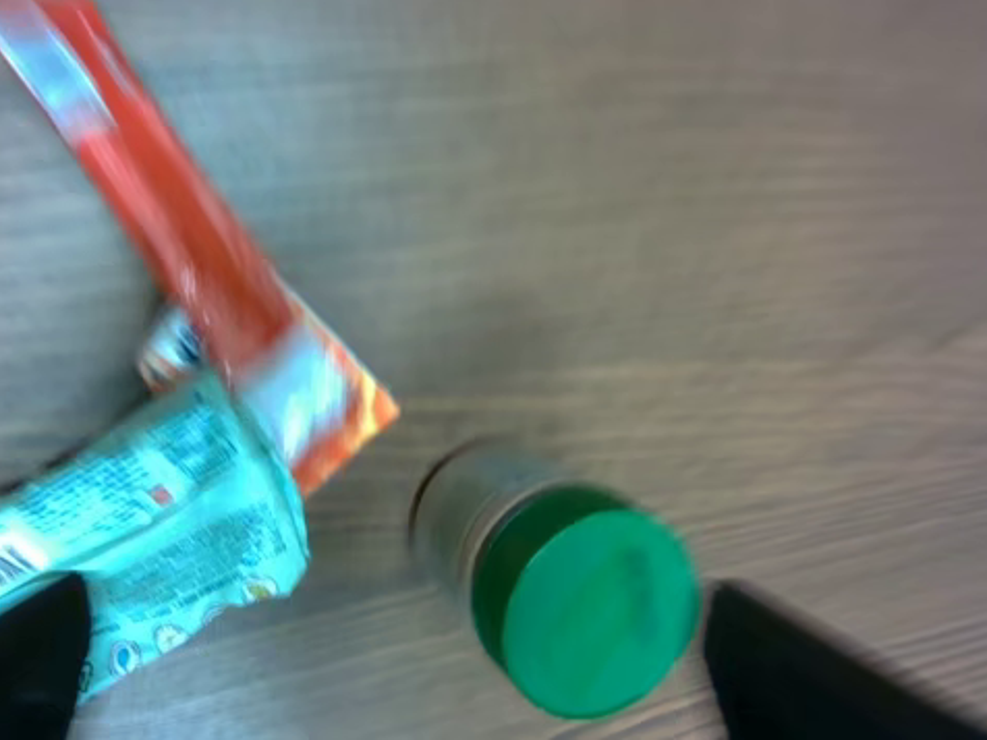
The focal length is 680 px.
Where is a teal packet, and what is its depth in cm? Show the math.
Location: (166, 513)
Edges: (65, 464), (164, 651)
Span in the image = sqrt((164 - 65)^2 + (651 - 464)^2) = 212 px
Actual span: about 6.5 cm
Depth = focal length * actual span / span in the image = 680 * 6.5 / 212 = 20.8 cm
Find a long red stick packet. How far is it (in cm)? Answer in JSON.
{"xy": [322, 407], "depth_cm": 22.3}
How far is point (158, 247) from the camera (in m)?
0.210
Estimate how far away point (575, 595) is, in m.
0.196
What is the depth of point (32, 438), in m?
0.224
